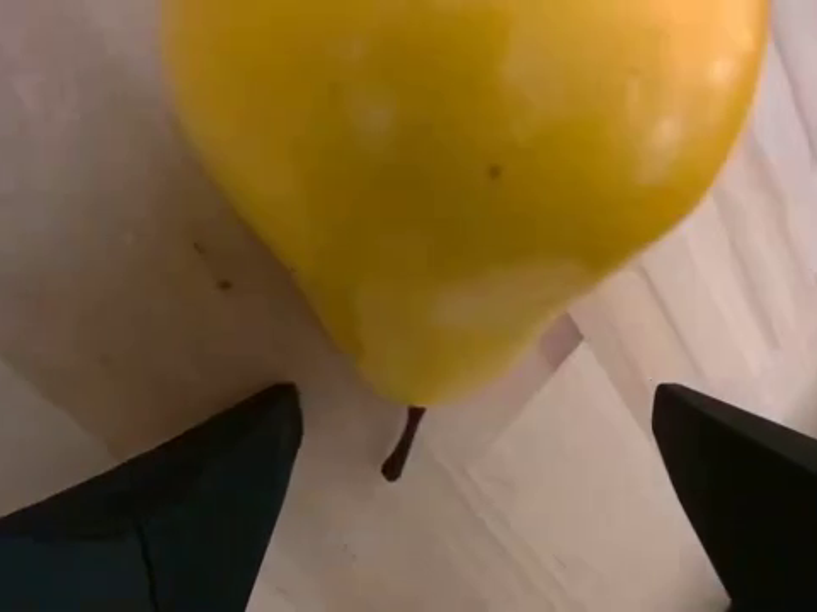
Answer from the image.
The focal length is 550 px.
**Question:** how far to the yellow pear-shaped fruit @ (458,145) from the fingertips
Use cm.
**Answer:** 6.5cm.

